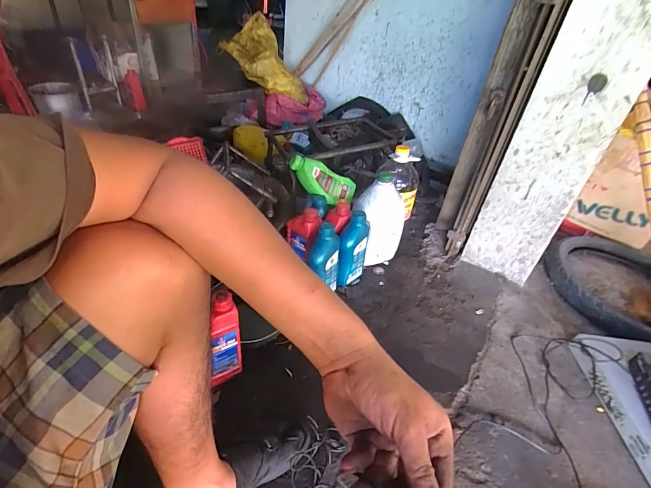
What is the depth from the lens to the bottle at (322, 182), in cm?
115.2
